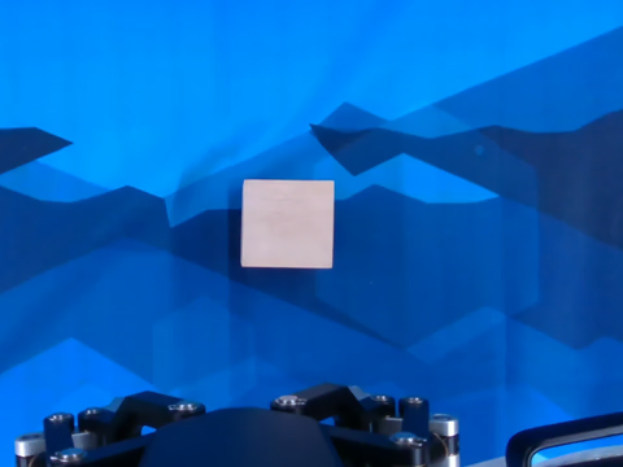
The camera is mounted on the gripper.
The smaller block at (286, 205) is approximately 61 millimetres in width.
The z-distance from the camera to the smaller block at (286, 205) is 391 millimetres.
